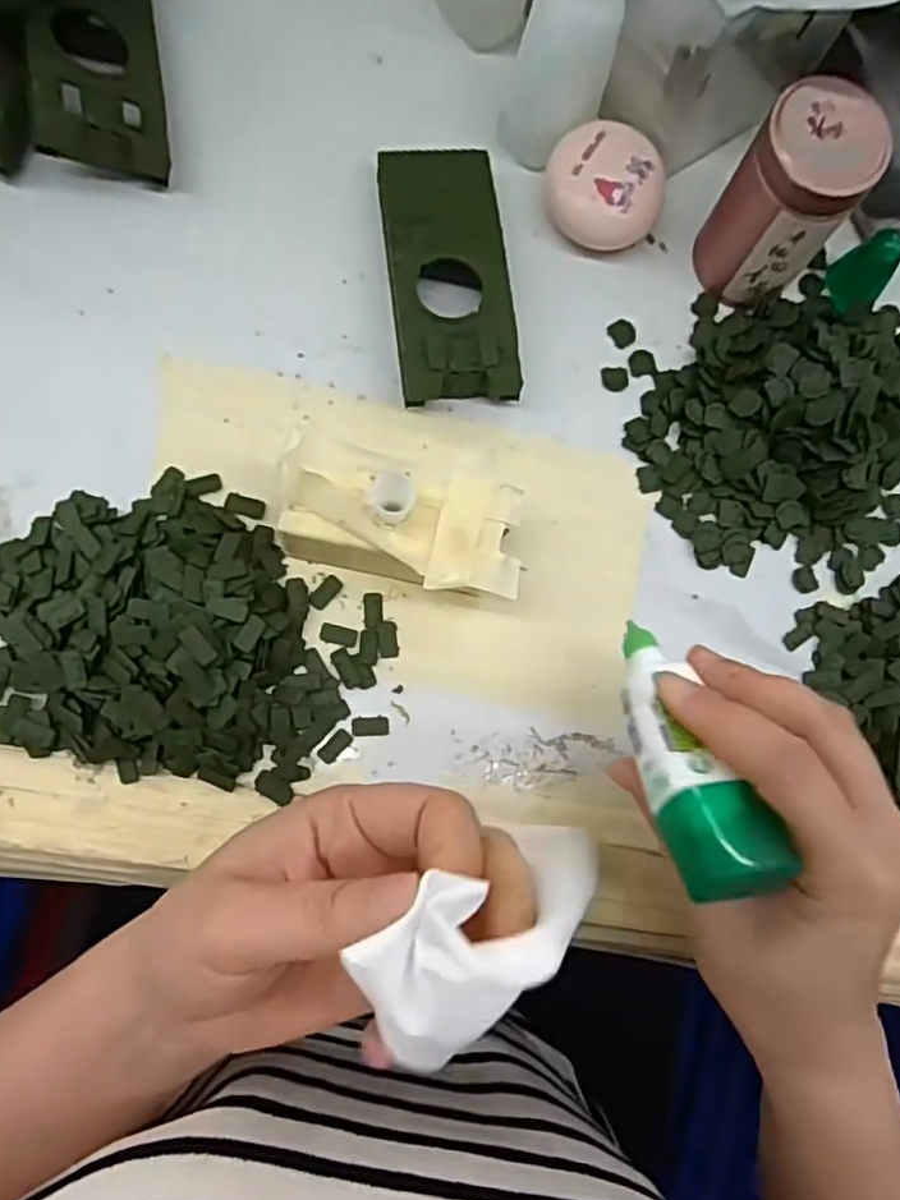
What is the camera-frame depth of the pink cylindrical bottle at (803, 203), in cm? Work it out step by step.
Edges: (859, 86), (728, 305)
True size across the view ≈ 9.9 cm
Apparent size = √((859 - 728)² + (305 - 86)²) = 255 px
Focal length ≈ 720 px
Distance = focal length × true size / apparent size = 720 × 9.9 / 255 = 28.0 cm
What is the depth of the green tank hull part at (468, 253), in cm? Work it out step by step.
Edges: (433, 149), (464, 399)
True size across the view ≈ 10.1 cm
Apparent size = √((464 - 433)² + (399 - 149)²) = 252 px
Distance = focal length × true size / apparent size = 720 × 10.1 / 252 = 28.9 cm
